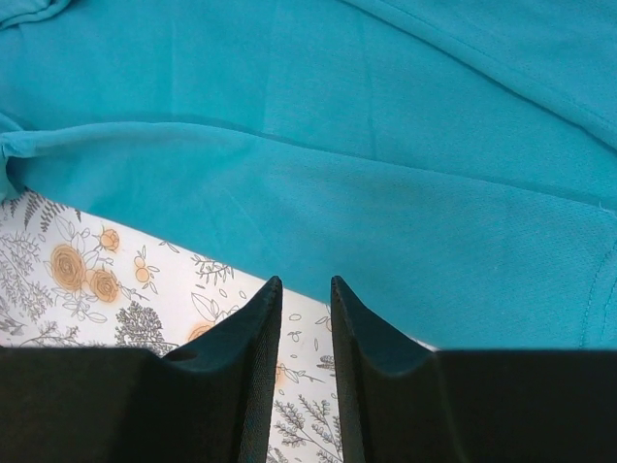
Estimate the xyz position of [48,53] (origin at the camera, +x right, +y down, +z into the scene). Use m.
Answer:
(-0.192, -0.132, 0.281)

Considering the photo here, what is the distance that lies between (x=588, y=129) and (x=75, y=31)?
32.5 cm

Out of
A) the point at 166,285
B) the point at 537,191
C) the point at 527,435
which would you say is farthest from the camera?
the point at 166,285

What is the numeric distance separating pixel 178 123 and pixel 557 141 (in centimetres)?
21.5

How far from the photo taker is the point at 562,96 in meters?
0.18

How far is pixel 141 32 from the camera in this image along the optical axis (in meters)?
0.25

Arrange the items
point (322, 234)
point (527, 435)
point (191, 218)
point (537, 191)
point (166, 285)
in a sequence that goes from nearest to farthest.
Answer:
point (527, 435) < point (537, 191) < point (322, 234) < point (191, 218) < point (166, 285)

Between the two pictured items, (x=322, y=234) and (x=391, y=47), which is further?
(x=322, y=234)

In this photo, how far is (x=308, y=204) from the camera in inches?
9.00

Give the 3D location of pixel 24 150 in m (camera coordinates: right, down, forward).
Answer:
(-0.205, -0.058, 0.272)

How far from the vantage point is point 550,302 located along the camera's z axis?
19.0 cm

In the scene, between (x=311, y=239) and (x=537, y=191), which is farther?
(x=311, y=239)

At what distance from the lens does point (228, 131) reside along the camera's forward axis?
0.776ft

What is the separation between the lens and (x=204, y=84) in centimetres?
23.9

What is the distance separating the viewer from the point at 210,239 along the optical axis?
0.26 m

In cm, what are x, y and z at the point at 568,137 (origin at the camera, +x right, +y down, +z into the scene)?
(12.3, -4.4, 17.8)

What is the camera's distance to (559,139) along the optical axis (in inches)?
7.08

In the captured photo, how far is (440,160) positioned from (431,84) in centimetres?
3.9

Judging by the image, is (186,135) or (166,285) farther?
(166,285)

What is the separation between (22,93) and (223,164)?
0.19 m

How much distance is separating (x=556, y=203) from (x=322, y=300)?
13.6 cm

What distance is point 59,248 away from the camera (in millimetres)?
313

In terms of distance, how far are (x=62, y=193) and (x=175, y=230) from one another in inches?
4.22
